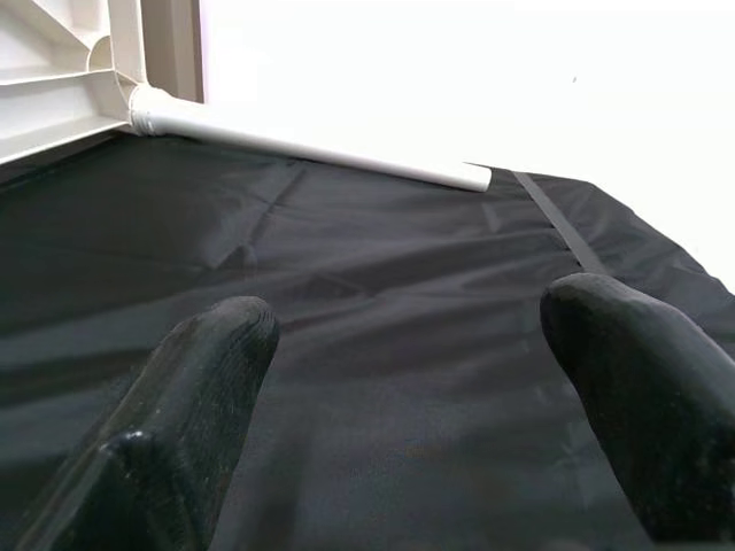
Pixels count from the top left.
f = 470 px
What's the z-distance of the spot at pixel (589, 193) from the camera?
The depth is 57.1 centimetres.
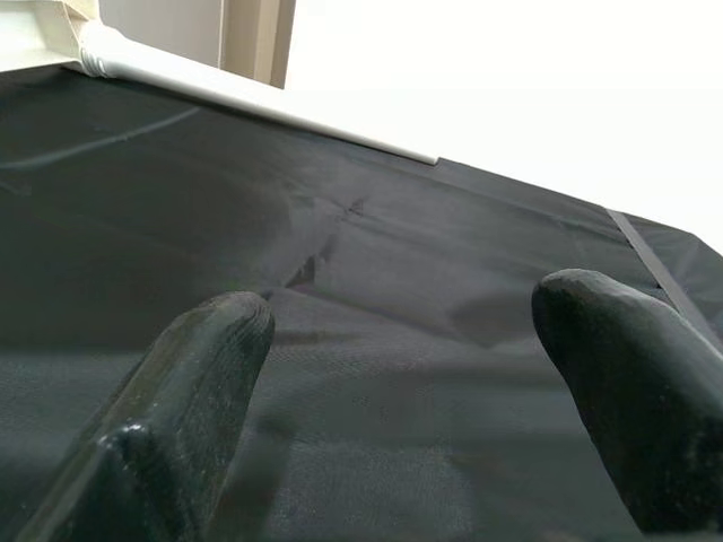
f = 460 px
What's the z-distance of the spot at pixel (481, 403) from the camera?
The depth is 19.8 centimetres.
